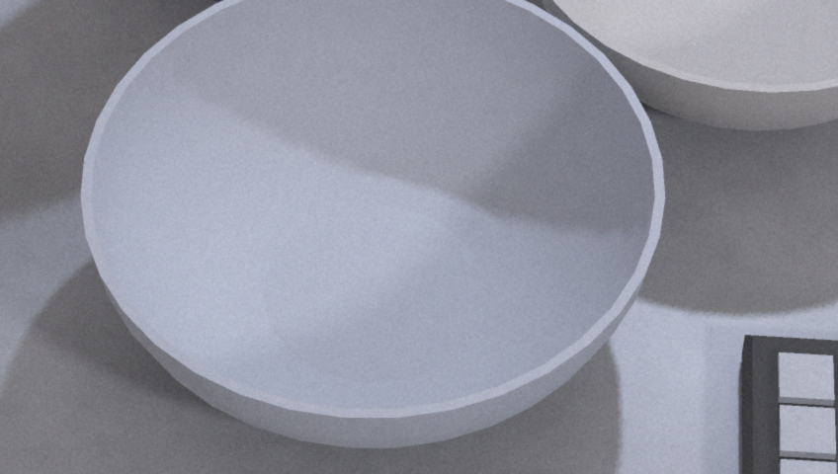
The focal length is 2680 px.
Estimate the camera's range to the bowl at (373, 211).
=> Approximately 0.84 metres.
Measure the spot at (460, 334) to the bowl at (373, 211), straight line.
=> Estimated: 0.05 metres.
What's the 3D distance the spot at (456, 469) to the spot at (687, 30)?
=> I get 0.19 metres.
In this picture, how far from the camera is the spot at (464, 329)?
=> Looks like 0.81 metres.
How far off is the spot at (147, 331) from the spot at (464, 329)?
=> Roughly 0.11 metres in a straight line.
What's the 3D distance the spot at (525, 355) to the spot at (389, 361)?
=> About 0.04 metres, straight-line.
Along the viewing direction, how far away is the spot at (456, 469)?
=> The depth is 0.79 metres.
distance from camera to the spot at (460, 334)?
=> Maybe 0.81 metres.
